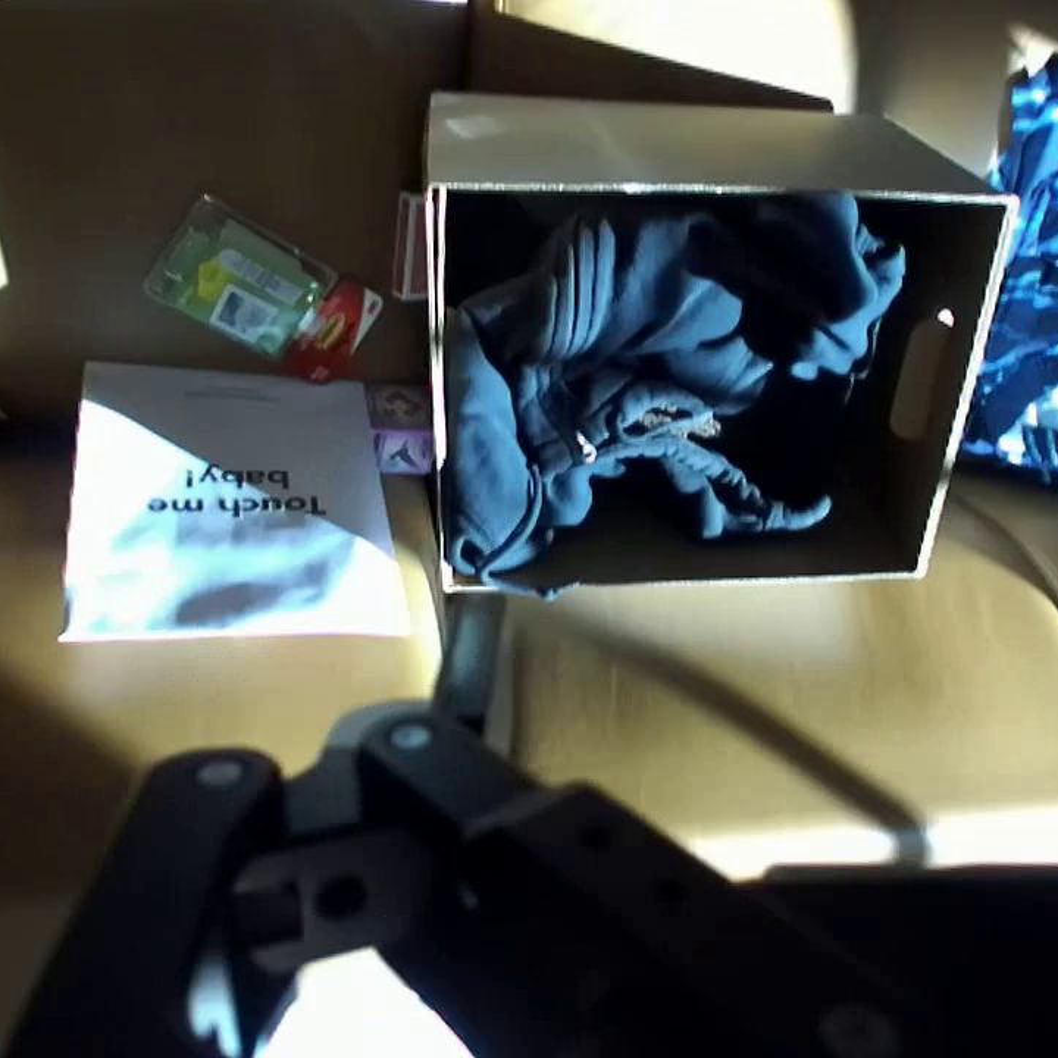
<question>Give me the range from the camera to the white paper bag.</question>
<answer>0.853 m</answer>
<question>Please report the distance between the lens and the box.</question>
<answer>0.745 m</answer>
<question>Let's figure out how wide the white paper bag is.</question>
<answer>0.229 m</answer>
